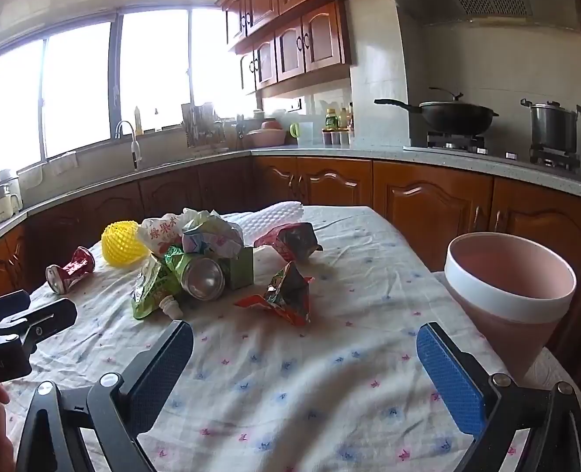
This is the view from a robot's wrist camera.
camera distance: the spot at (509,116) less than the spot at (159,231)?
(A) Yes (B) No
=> (B)
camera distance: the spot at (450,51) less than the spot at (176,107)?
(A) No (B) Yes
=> (B)
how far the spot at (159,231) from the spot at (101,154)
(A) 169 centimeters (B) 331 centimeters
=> (A)
